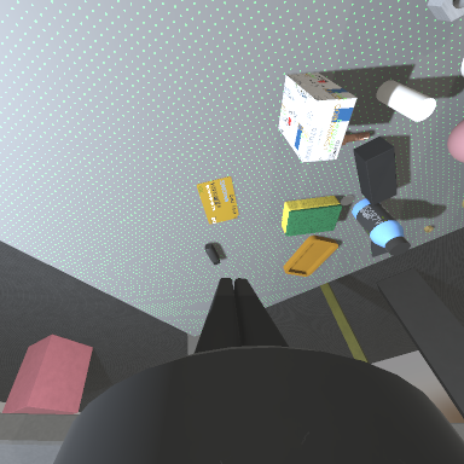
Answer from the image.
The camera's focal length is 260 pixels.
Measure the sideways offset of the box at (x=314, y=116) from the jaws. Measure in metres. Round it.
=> right 0.09 meters
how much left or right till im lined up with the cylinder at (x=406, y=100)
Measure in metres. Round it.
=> right 0.20 meters
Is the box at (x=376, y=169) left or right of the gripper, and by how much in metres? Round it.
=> right 0.22 meters
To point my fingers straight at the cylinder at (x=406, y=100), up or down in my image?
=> up
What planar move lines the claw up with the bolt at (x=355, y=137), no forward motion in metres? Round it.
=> right 0.18 meters; up 0.04 meters
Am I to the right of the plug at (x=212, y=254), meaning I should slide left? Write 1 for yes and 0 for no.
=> 1
